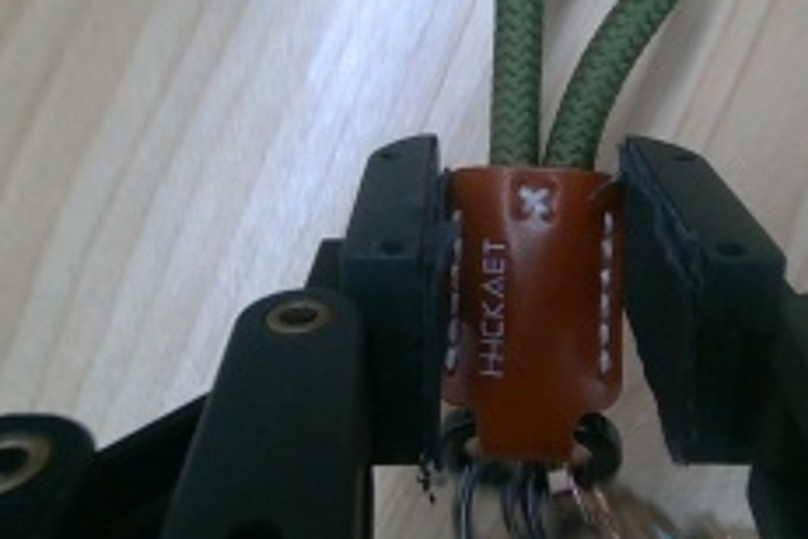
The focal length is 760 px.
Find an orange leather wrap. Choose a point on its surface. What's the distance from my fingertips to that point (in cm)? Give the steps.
Where the fingertips would meet: at (516, 180), depth ≈ 10.8 cm
Orange leather wrap: at (529, 365), depth ≈ 8.9 cm
Ahead = object depth − fingertip depth = 8.9 − 10.8 = -1.9 cm
Right of the fingertips ≈ 0.1 cm
Down from the fingertips ≈ 2.2 cm
Distance = √(ahead² + right² + down²) = √((-1.9)² + 0.1² + 2.2²) = 2.9 cm
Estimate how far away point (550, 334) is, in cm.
8.9
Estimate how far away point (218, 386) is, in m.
0.07
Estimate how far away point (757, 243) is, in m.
0.08
